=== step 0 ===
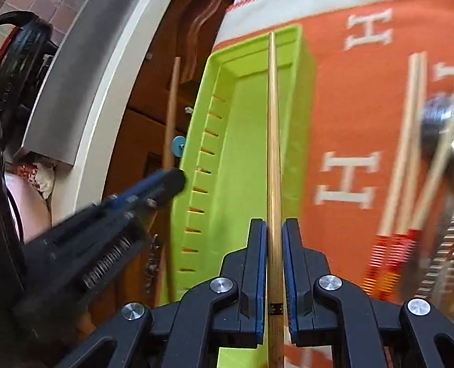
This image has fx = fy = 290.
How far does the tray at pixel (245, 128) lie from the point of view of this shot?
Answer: 293 mm
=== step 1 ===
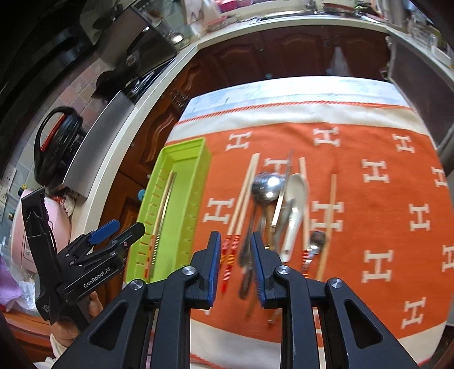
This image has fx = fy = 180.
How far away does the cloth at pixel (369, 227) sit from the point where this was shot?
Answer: 190 mm
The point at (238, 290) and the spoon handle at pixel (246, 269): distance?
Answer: 34 mm
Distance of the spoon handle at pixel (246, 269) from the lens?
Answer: 234 mm
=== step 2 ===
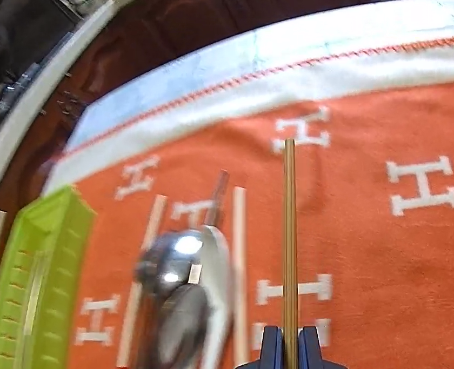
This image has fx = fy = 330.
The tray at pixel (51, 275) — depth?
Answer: 262 mm
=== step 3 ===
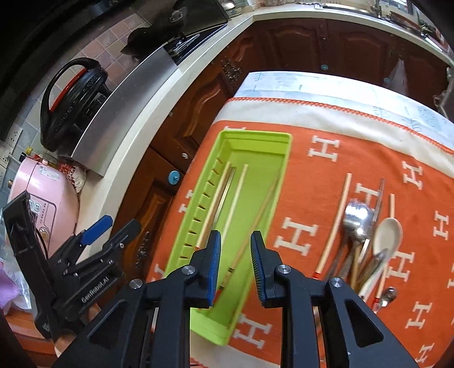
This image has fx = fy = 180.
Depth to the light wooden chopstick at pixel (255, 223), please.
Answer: 244 mm
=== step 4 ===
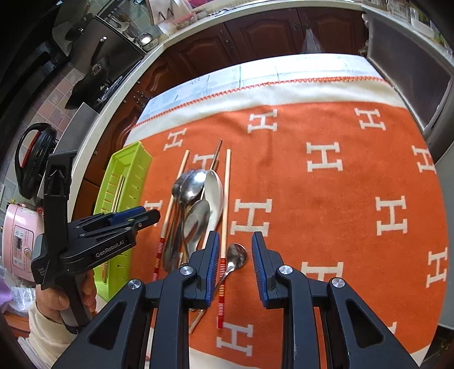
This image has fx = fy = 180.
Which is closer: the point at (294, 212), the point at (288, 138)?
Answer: The point at (294, 212)
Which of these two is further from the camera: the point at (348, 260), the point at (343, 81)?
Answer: The point at (343, 81)
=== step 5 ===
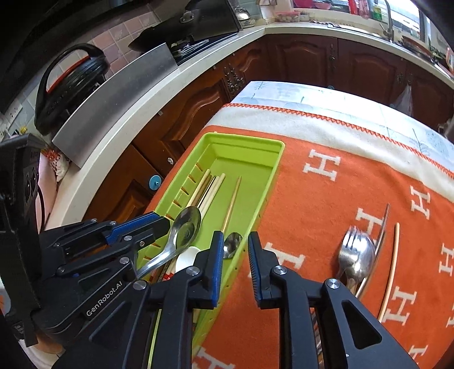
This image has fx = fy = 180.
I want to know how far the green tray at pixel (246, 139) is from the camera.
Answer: 217 mm
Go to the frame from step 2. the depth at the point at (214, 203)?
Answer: 263 mm
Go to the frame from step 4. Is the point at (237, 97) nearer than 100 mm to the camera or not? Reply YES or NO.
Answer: NO
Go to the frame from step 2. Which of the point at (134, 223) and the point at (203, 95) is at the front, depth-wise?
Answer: The point at (134, 223)
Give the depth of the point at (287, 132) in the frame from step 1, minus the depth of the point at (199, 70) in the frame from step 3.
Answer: -65 mm
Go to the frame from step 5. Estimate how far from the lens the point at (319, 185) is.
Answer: 204 mm
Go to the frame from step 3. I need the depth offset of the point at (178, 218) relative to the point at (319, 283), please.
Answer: 222 mm
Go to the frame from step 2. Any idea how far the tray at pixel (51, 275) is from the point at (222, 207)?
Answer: 167 mm
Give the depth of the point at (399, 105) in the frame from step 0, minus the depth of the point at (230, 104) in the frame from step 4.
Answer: -105 mm
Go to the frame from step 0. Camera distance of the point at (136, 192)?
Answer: 186 mm
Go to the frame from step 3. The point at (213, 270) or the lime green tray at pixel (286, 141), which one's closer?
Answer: The point at (213, 270)
